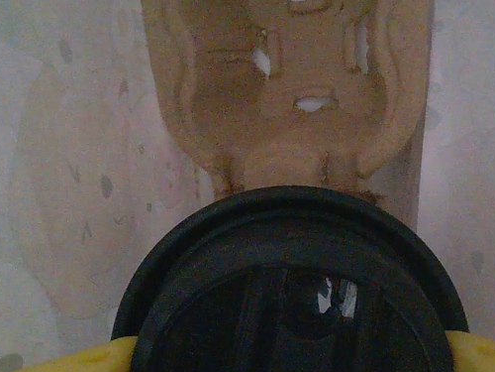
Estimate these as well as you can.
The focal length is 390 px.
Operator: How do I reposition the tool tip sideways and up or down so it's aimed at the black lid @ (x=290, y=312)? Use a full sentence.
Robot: The planar move that aligns the end effector with the black lid @ (x=290, y=312) is 0.1 cm left and 1.8 cm up.
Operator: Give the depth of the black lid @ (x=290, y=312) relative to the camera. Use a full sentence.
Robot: Measured from the camera, the black lid @ (x=290, y=312) is 7.9 cm away.
